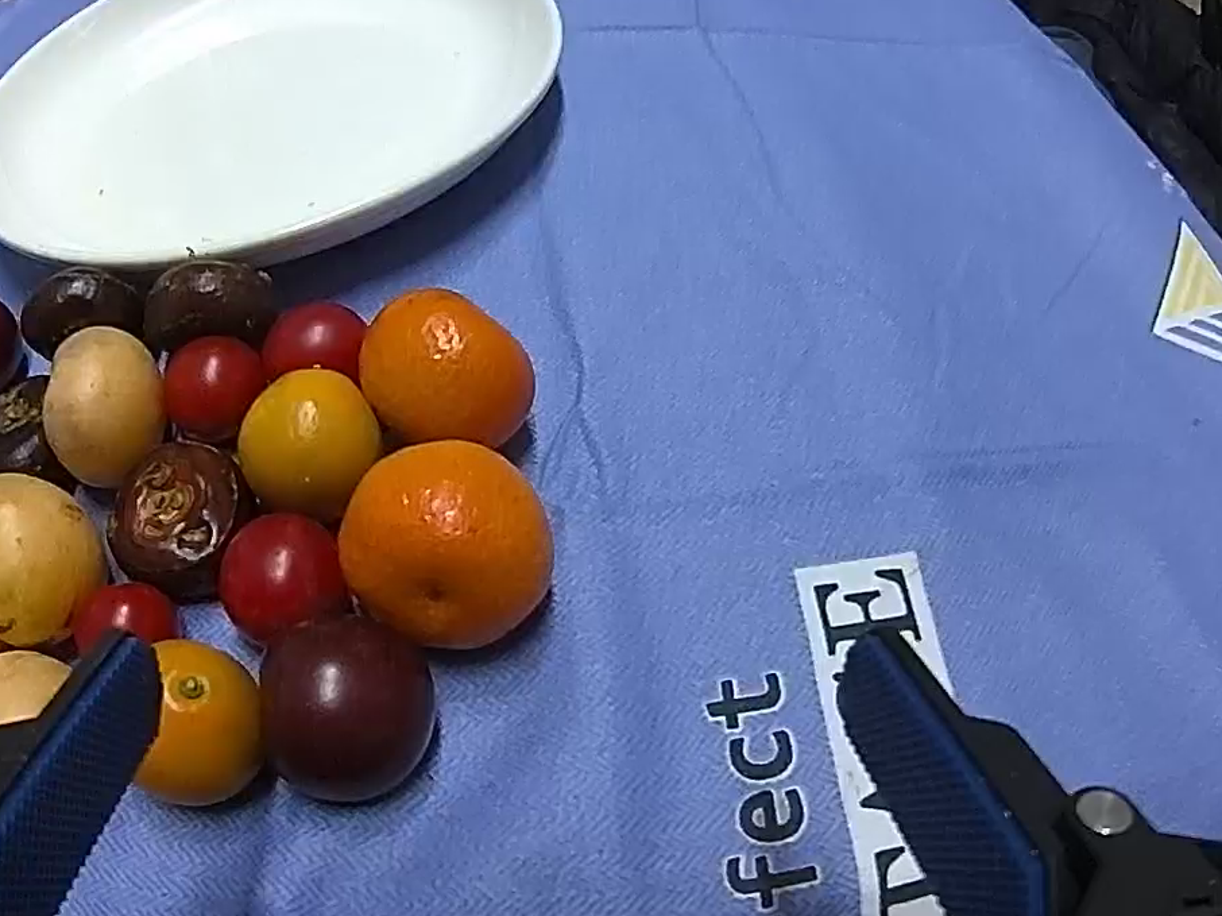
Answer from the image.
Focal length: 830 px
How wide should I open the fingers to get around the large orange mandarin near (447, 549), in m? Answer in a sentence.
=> Edge to edge, the large orange mandarin near (447, 549) spans 0.047 m.
